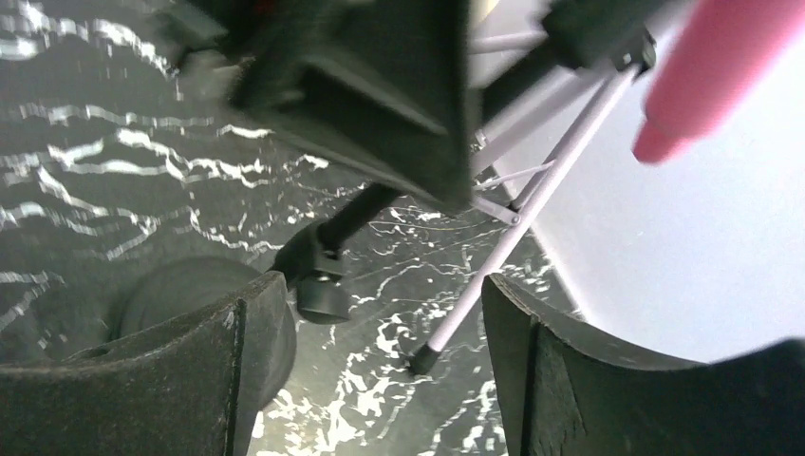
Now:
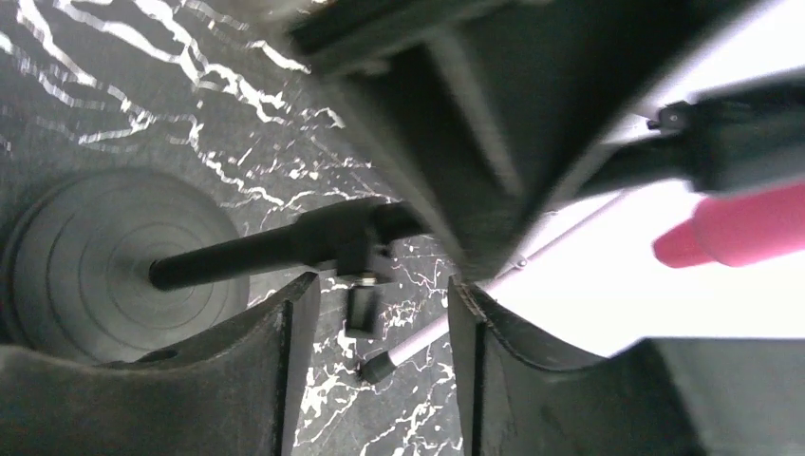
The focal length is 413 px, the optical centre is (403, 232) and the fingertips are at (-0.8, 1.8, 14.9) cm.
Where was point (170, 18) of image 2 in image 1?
[148, 141]
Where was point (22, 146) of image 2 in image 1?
[70, 275]
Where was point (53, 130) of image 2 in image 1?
[88, 256]
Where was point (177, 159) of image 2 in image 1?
[186, 243]
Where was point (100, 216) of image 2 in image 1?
[159, 306]
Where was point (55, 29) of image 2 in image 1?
[68, 185]
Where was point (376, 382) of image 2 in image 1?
[427, 372]
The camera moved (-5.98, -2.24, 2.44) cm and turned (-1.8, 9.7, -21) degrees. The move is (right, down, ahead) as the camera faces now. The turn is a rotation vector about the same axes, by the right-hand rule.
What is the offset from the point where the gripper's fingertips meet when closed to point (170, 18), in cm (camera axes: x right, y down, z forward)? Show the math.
Match in image 1: (148, 141)
Lens distortion: small
Corrected for the turn = (148, 141) rotated by (1.8, -9.7, 21) degrees = (99, 4)
Disparity in x = 99 − 170 = -71 px
Pixels from centre = 99 − 403 = -304 px
Depth = (focal length × move right − pixels from centre × move ahead) ÷ disparity = (413 × (-5.98) − (-304) × 2.44) ÷ (-71) = (-2469.74 − (-741.76)) ÷ (-71) = -1727.98 ÷ (-71) = 24.3 cm
Right of the camera ≈ -13.9 cm
Down from the camera ≈ -12.7 cm
From the fingertips = (right, down, depth) − fingertips = (-13.9, -12.7, 24.3) − (-0.8, 1.8, 14.9) = (-13.1, -14.5, 9.4) cm
If I closed now, would that point be between the fingertips? no
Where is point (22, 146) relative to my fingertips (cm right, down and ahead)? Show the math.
Match in image 1: (70, 275)
Lens distortion: small
Corrected for the turn = (70, 275) rotated by (1.8, -9.7, 21) degrees = (-54, 111)
Disparity in x = -54 − 22 = -76 px
Pixels from centre = -54 − 403 = -457 px
Depth = (focal length × move right − pixels from centre × move ahead) ÷ disparity = (413 × (-5.98) − (-457) × 2.44) ÷ (-76) = (-2469.74 − (-1115.08)) ÷ (-76) = -1354.66 ÷ (-76) = 17.8 cm
Right of the camera ≈ -16.7 cm
Down from the camera ≈ -3.7 cm
From the fingertips = (right, down, depth) − fingertips = (-16.7, -3.7, 17.8) − (-0.8, 1.8, 14.9) = (-15.9, -5.5, 2.9) cm
If I closed now, would that point be between the fingertips? no
